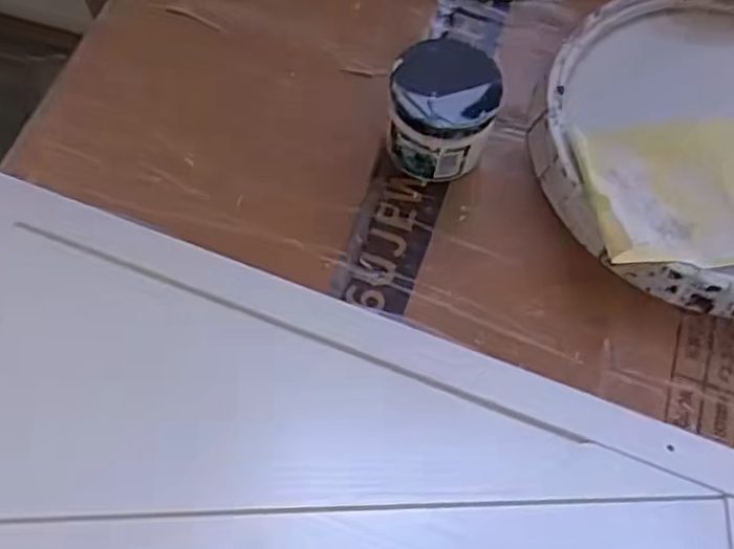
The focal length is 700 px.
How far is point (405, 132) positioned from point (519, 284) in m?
0.146

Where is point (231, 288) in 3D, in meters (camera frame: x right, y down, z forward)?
(-0.096, 0.010, 0.493)

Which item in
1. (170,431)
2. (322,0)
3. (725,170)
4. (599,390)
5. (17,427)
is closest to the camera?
(17,427)

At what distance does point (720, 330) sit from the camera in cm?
53.8

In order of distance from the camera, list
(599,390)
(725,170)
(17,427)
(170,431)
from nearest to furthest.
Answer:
1. (17,427)
2. (170,431)
3. (599,390)
4. (725,170)

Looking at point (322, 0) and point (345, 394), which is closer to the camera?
point (345, 394)

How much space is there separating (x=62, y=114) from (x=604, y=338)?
45.7 centimetres

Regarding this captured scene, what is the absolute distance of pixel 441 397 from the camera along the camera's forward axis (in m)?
0.481

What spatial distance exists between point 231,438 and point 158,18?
37.0cm

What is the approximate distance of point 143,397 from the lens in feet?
1.467

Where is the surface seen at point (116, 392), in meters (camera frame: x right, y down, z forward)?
(-0.158, 0.074, 0.441)

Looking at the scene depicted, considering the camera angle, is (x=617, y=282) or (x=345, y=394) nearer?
(x=345, y=394)

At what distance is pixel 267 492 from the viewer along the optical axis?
18.08 inches

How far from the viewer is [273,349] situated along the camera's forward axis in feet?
1.590

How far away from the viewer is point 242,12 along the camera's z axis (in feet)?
2.045

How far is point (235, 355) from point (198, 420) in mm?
49

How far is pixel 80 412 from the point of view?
42.7 cm

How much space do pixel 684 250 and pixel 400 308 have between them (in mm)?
221

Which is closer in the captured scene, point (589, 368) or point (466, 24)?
point (589, 368)

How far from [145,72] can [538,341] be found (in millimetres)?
390

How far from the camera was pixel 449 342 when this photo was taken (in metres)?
0.512

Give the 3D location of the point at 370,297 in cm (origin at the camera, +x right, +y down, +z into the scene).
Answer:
(0.3, 1.7, 52.6)

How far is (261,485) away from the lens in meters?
0.460
